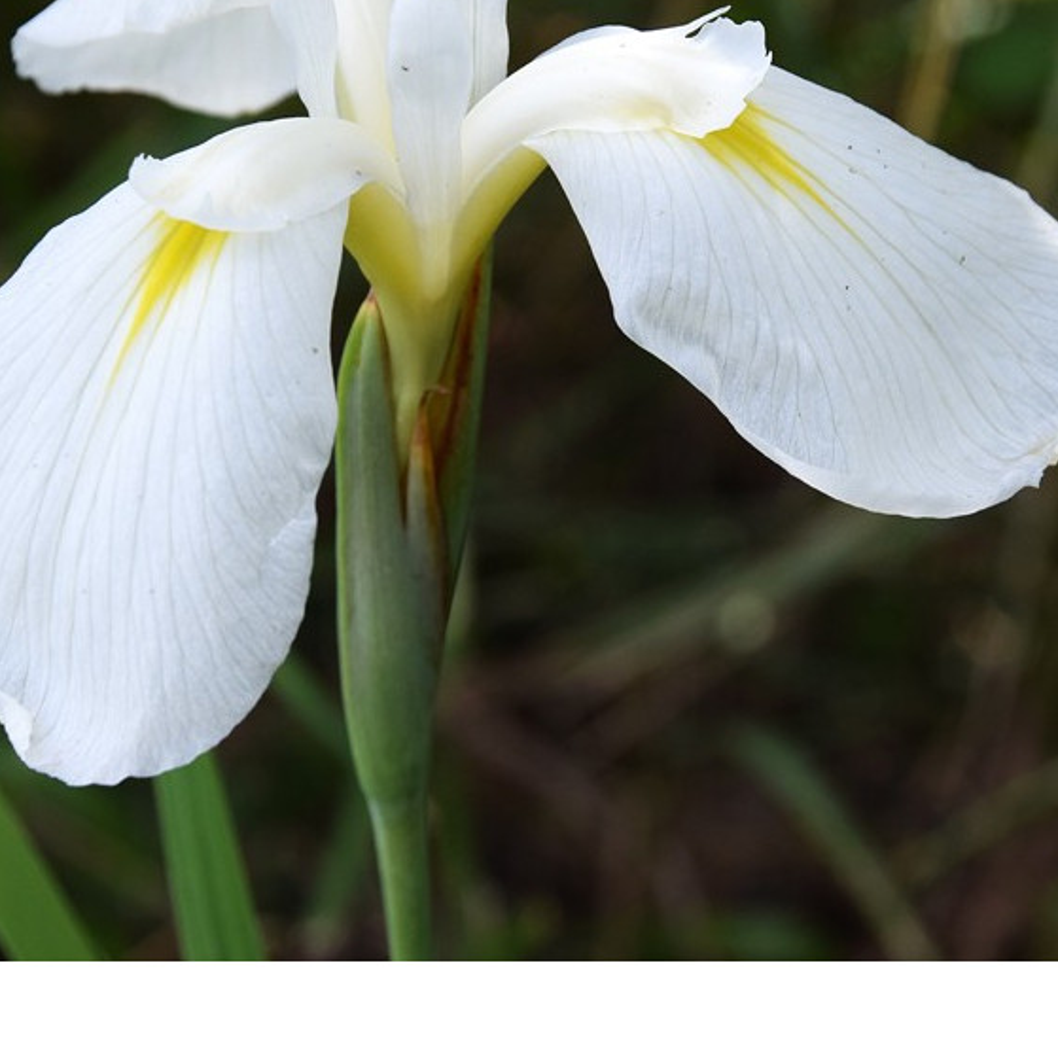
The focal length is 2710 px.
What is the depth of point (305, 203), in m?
0.27
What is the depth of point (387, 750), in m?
0.29
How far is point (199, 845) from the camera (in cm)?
31.4
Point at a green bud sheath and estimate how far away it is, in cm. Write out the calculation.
Location: (402, 583)
Edge pixels: (396, 956), (483, 264)
Size in pixels = √((483 - 396)² + (956 - 264)²) = 697 px
Actual size ≈ 7.2 cm
Distance = focal length × actual size / size in pixels = 2710 × 7.2 / 697 = 28.0 cm
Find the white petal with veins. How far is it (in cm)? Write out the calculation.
Location: (112, 489)
Edge pixels: (14, 739), (216, 233)
Size in pixels = √((216 - 14)² + (739 - 233)²) = 545 px
Actual size ≈ 5.2 cm
Distance = focal length × actual size / size in pixels = 2710 × 5.2 / 545 = 25.9 cm
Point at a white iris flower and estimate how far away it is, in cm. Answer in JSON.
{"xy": [407, 156], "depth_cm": 27.6}
